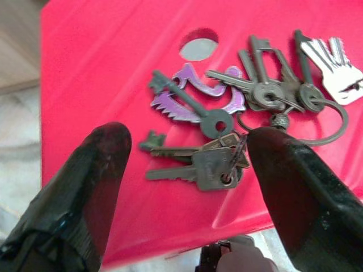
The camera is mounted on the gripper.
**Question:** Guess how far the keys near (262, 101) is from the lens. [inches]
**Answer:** 5.2in

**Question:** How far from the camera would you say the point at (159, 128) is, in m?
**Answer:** 0.145m

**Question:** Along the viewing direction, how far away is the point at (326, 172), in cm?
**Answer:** 6.1cm

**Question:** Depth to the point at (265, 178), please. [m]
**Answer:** 0.085m

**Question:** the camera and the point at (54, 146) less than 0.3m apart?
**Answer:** yes

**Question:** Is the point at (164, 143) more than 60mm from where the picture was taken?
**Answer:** yes

